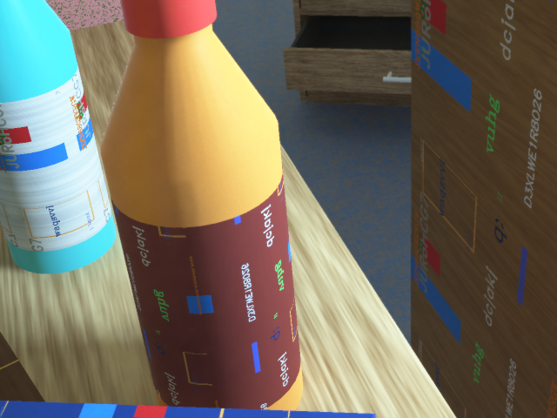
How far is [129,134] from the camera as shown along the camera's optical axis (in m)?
0.287

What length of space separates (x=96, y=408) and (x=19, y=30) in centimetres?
19.9

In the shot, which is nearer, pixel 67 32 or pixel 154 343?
pixel 154 343

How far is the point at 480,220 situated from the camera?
0.810 m

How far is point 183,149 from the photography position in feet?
0.924

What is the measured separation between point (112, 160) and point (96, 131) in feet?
0.995

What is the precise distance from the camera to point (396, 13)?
1.975m

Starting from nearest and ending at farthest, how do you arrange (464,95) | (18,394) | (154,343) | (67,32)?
1. (154,343)
2. (18,394)
3. (67,32)
4. (464,95)

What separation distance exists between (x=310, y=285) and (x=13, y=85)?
0.170 metres

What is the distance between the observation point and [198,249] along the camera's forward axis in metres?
0.298

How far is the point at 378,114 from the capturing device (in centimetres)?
208.1

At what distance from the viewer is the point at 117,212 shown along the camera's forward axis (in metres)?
0.307

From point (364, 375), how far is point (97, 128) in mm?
293

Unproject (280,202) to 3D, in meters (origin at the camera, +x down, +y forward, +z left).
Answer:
(-0.002, 0.314, -0.001)

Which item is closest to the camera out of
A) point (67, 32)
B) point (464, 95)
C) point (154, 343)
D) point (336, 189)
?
point (154, 343)

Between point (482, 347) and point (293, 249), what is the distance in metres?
0.476

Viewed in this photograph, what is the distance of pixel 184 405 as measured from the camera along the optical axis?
1.134 feet

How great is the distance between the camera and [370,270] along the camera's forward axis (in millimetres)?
1595

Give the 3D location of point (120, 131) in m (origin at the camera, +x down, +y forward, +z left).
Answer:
(-0.026, 0.290, 0.052)

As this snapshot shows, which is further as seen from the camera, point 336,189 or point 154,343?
point 336,189

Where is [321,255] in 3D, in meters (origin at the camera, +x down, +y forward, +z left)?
(0.024, 0.453, -0.022)

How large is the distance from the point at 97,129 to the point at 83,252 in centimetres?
15.3

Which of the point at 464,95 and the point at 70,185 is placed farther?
the point at 464,95
